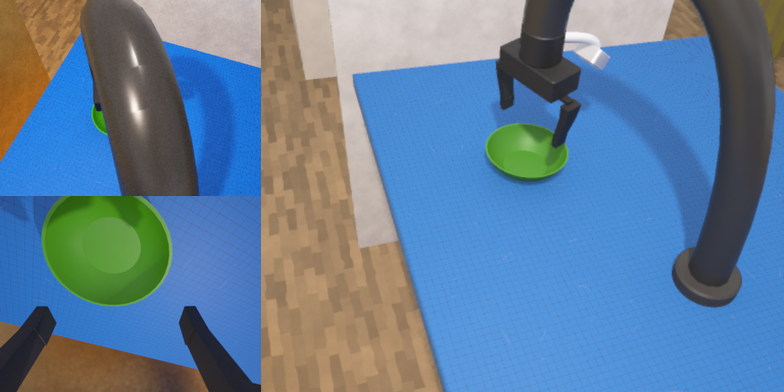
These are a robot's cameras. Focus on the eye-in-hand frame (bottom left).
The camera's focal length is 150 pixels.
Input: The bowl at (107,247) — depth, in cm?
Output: 17.5 cm
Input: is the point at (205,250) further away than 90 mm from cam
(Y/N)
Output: Y
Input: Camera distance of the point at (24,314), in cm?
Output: 25.7 cm
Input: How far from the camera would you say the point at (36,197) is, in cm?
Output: 14.8 cm
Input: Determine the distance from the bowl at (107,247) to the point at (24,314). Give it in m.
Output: 0.195 m
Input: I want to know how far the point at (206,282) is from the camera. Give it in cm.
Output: 20.9 cm
